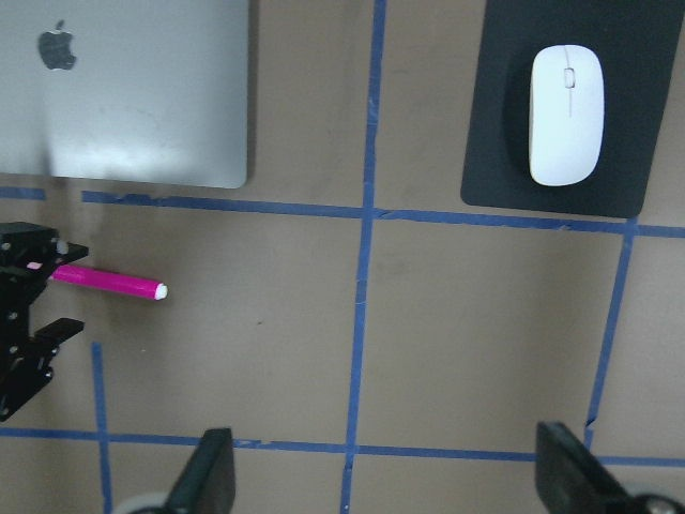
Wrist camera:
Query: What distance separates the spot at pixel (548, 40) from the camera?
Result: 409 mm
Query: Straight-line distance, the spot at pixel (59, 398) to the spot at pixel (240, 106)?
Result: 335 mm
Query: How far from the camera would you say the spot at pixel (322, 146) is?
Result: 428 mm
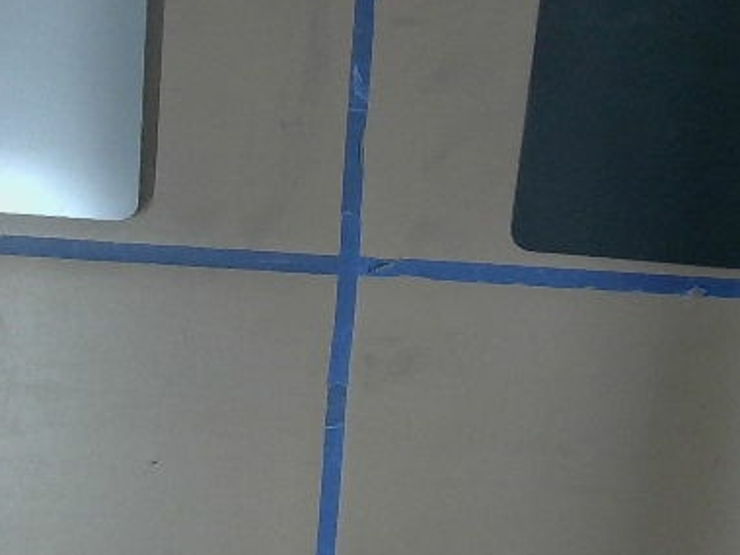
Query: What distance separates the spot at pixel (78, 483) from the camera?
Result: 463 mm
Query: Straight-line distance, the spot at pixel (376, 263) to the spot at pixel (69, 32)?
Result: 188 mm
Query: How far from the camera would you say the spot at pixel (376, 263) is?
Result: 463 mm
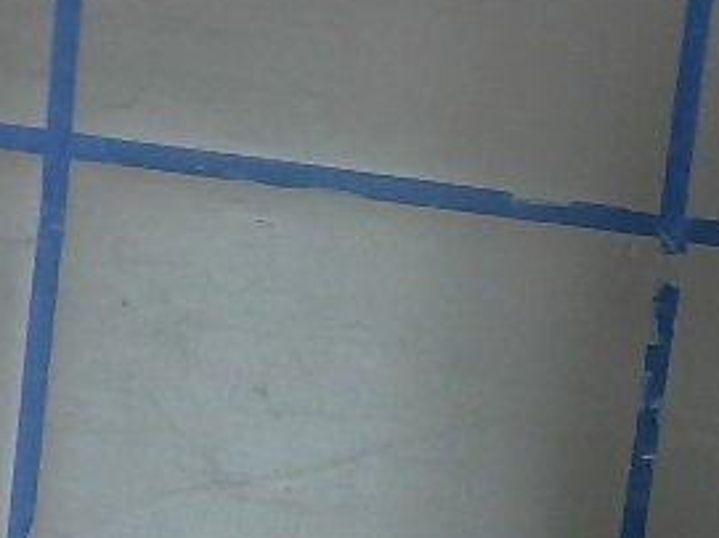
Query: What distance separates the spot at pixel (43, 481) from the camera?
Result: 509 mm
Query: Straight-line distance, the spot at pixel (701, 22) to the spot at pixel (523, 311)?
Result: 132 mm
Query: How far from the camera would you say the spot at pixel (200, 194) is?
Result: 493 mm
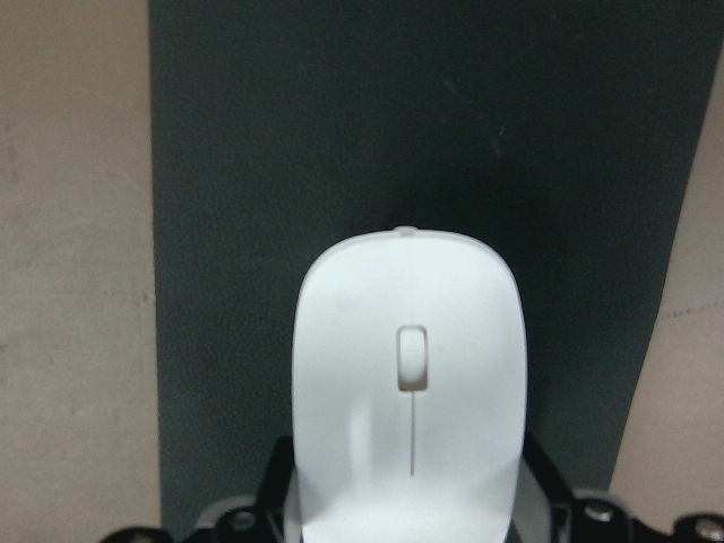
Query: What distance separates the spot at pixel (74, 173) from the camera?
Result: 147 mm
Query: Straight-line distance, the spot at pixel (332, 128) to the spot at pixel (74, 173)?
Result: 73 mm
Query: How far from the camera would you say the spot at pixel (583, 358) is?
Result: 176 mm
